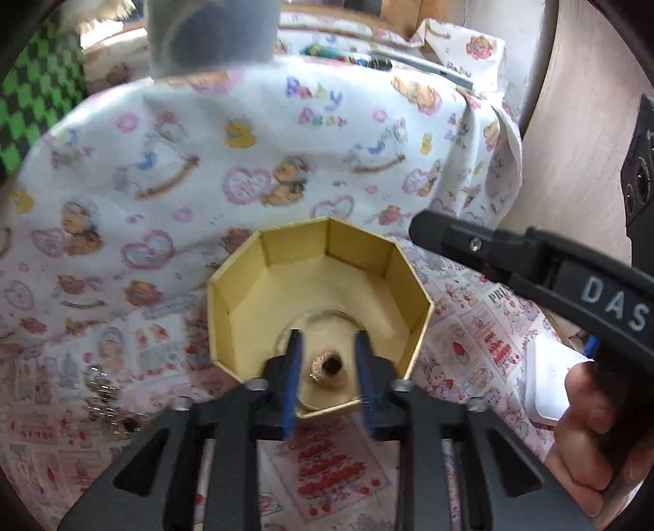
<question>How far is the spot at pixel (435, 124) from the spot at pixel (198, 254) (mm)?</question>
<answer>191mm</answer>
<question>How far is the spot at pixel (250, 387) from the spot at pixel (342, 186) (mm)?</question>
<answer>139mm</answer>
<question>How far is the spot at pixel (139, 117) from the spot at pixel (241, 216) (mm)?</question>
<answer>88mm</answer>
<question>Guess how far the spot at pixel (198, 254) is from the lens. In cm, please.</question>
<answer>15.2cm</answer>
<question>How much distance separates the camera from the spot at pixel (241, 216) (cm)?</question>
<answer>14.7cm</answer>
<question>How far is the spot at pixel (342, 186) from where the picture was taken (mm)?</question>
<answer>166mm</answer>
